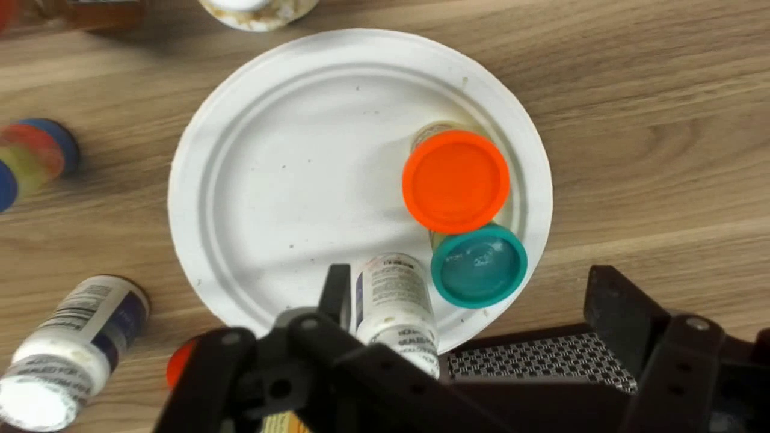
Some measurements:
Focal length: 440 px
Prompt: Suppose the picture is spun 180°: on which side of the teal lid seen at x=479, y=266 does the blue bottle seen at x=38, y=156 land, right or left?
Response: right

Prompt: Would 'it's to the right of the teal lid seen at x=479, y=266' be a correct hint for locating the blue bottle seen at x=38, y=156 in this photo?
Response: no

